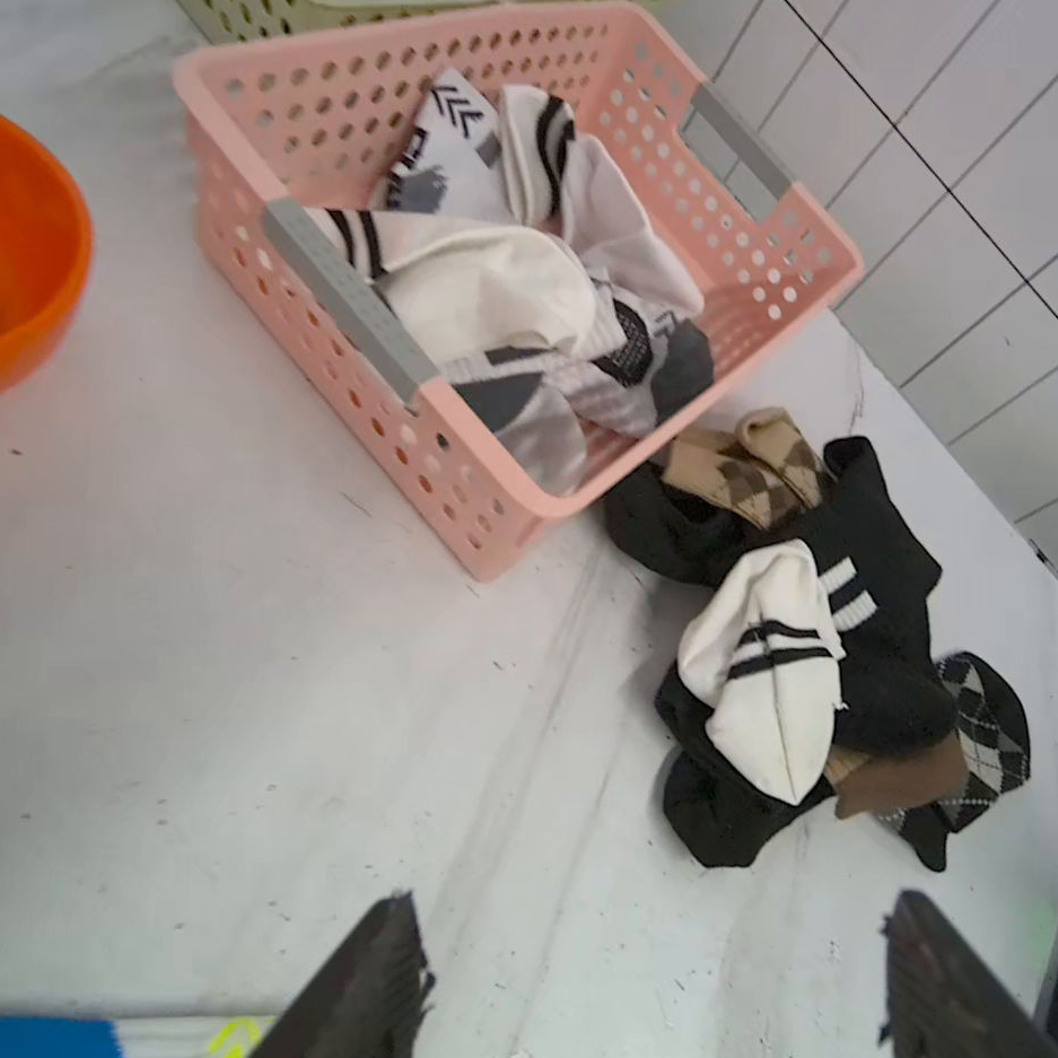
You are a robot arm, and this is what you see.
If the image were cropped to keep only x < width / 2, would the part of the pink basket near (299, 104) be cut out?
No.
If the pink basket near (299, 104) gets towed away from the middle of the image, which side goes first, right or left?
Left.
